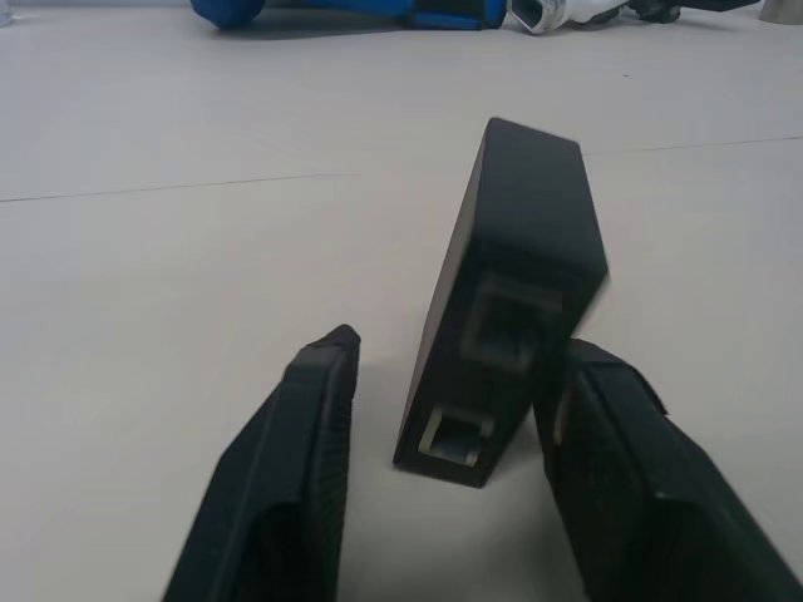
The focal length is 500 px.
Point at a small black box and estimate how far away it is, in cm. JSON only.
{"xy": [525, 266], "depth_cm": 7.1}
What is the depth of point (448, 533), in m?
0.091
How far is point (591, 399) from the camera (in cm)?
7.4
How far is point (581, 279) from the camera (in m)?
0.072
